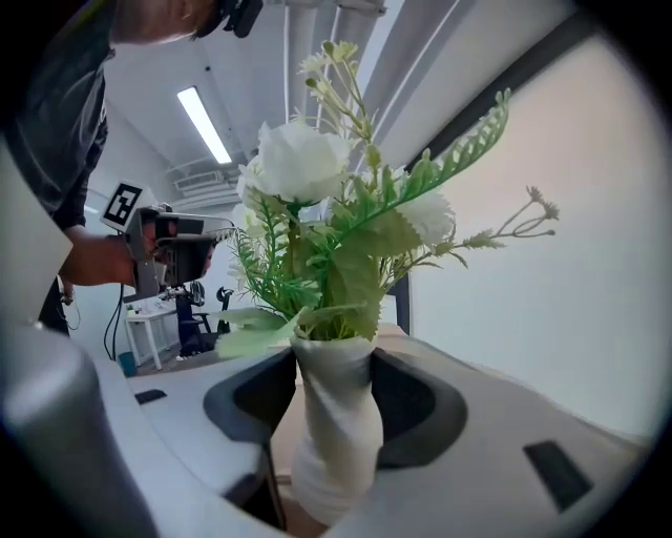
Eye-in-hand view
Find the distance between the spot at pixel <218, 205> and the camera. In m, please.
around 2.672 m

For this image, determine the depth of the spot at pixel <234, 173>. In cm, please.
around 236.7 cm

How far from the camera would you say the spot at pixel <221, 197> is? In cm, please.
around 239.8 cm

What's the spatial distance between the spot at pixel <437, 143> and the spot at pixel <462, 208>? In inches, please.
around 15.7 in

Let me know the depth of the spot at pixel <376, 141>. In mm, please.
around 783 mm

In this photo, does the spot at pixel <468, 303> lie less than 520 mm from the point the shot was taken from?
no

